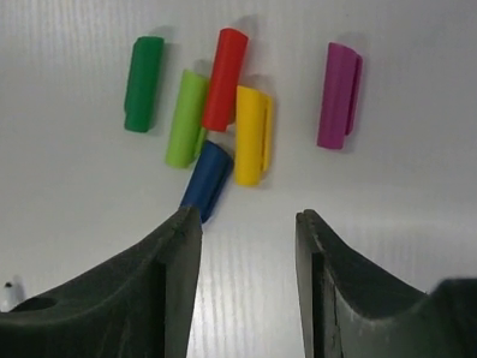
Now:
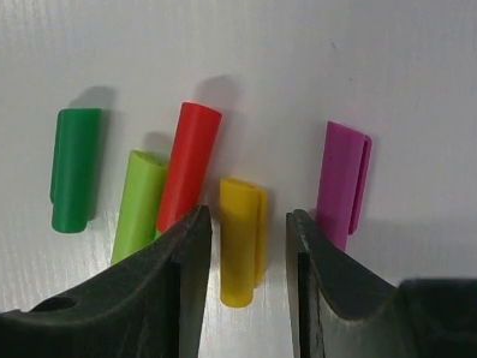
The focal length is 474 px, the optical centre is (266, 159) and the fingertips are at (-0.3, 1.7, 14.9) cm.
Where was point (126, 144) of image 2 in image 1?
[181, 67]
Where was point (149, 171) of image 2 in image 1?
[196, 81]
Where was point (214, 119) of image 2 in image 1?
[242, 41]
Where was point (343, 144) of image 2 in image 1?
[340, 60]
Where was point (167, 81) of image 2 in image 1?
[212, 21]
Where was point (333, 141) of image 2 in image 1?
[333, 58]
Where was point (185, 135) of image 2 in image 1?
[221, 53]
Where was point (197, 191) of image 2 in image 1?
[230, 96]
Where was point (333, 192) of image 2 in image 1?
[332, 98]
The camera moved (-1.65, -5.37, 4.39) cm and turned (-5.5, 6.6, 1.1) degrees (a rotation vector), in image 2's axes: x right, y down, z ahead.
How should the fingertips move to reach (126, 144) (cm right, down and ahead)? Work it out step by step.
Same point in image 1: (181, 67)
Lens distortion: small
Without the rotation = (181, 67) rotated by (5.5, -6.6, -1.1) degrees = (118, 18)
Disparity in y = 18 - 144 = -126 px
Pixels from centre = 18 - 159 = -141 px
Depth = (focal length × move down - pixels from centre × move ahead) / disparity = (474 × (-5.37) - (-141) × 4.39) / (-126) = (-2545.38 - (-618.99)) / (-126) = -1926.39 / (-126) = 15.3 cm
Right of the camera = (x - centre x) × depth / focal length = (126 - 266) × 15.3 / 474 = -4.5 cm
Down from the camera = (y - centre y) × depth / focal length = (144 - 159) × 15.3 / 474 = -0.5 cm
Offset = (right, down, depth) - fingertips = (-4.5, -0.5, 15.3) - (-0.3, 1.7, 14.9) = (-4.2, -2.2, 0.4) cm
Between the fingers? no
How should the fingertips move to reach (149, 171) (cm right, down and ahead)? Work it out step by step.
Same point in image 1: (196, 81)
Lens distortion: small
Without the rotation = (196, 81) rotated by (5.5, -6.6, -1.1) degrees = (135, 33)
Disparity in y = 33 - 171 = -138 px
Pixels from centre = 33 - 159 = -126 px
Depth = (focal length × move down - pixels from centre × move ahead) / disparity = (474 × (-5.37) - (-126) × 4.39) / (-138) = (-2545.38 - (-553.14)) / (-138) = -1992.24 / (-138) = 14.4 cm
Right of the camera = (x - centre x) × depth / focal length = (149 - 266) × 14.4 / 474 = -3.6 cm
Down from the camera = (y - centre y) × depth / focal length = (171 - 159) × 14.4 / 474 = 0.4 cm
Offset = (right, down, depth) - fingertips = (-3.6, 0.4, 14.4) - (-0.3, 1.7, 14.9) = (-3.3, -1.3, -0.5) cm
Between the fingers? maybe
